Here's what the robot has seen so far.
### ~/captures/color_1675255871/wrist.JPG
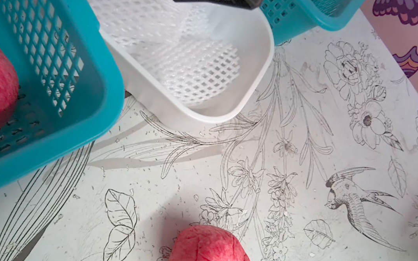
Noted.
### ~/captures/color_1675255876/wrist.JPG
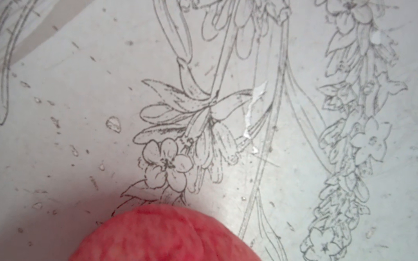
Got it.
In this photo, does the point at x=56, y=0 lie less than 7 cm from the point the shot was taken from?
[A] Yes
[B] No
B

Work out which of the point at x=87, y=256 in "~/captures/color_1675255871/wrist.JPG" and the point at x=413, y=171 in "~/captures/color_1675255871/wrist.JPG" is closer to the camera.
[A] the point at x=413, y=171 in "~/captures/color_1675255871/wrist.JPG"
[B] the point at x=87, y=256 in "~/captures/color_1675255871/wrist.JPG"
B

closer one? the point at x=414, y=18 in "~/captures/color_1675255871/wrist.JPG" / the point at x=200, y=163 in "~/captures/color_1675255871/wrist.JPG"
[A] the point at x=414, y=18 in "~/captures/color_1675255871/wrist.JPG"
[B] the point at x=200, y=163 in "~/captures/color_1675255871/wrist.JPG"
B

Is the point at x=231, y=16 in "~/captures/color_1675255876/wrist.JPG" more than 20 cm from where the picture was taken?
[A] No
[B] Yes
A

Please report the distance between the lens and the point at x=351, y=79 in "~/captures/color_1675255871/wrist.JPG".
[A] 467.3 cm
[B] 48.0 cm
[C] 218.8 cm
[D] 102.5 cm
B

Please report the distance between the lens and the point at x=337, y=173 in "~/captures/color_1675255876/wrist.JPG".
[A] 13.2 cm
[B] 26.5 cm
A

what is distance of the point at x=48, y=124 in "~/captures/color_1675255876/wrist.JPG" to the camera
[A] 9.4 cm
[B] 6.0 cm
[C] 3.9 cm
A

